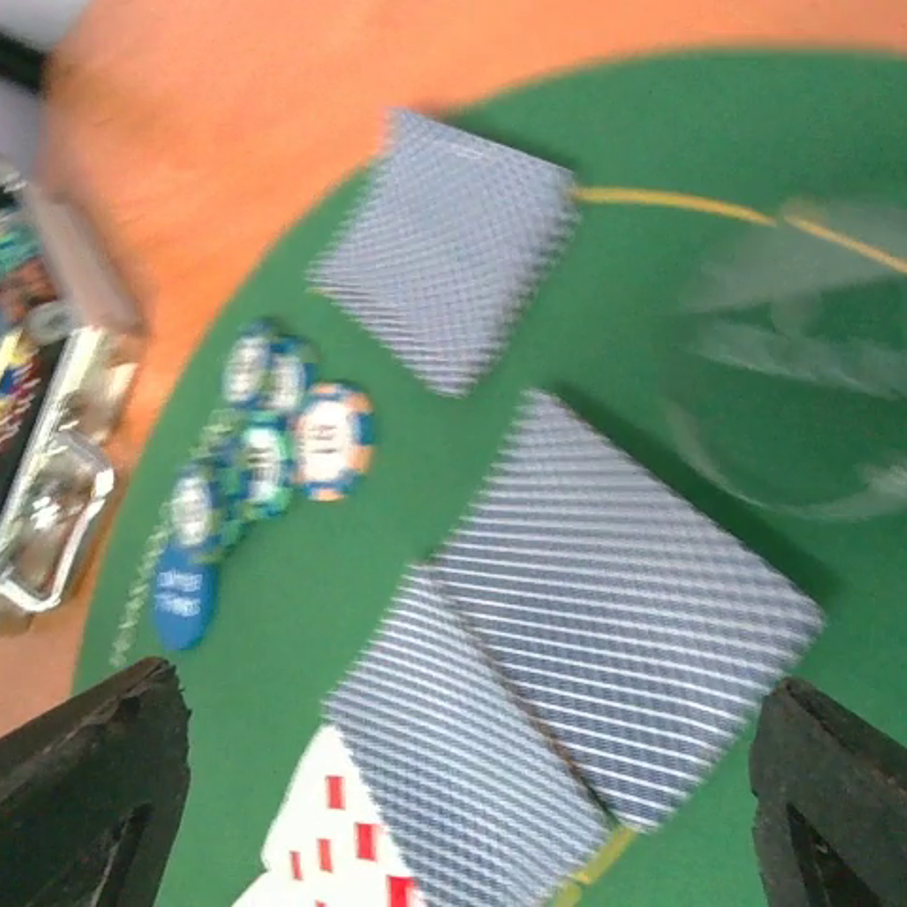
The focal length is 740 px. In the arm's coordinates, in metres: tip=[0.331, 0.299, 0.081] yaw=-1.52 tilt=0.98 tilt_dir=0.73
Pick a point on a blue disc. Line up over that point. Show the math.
Blue disc: at (184, 584)
Going straight down, the gripper lands at: (729, 668)
Gap right in the image ≈ -0.223 m
Gap up in the image ≈ 0.023 m
Image right, in the arm's axes = (cos(yaw), sin(yaw)) = (cos(-1.52), sin(-1.52)) = (0.051, -0.999)
Image up, in the arm's axes = (-sin(yaw), cos(yaw)) = (0.999, 0.051)
Move = gap right × image right + gap up × image up = -0.223 × (0.051, -0.999) + 0.023 × (0.999, 0.051) = (0.012, 0.224) m
Target = tip + move = (0.331, 0.299) + (0.012, 0.224) = (0.343, 0.523) m
Length of the move = √(0.012² + 0.224²) = 0.224 m
Lined up before the move (within 0.02 m)? 0.224 ≥ 0.02, so no
